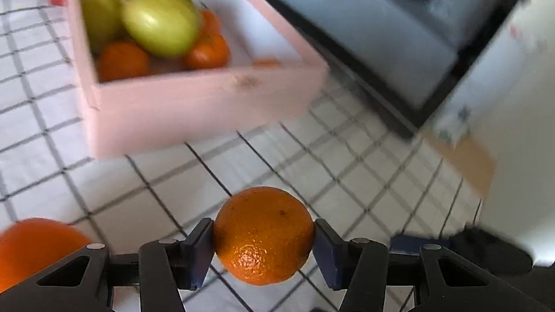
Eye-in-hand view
**Is it false that the larger orange at [24, 252] sits left of the photo's centre?**
no

**Which of the mandarin at [263, 235] or the larger orange at [24, 252] could be slid right, as the camera sees it, without getting any closer to the other?**
the mandarin

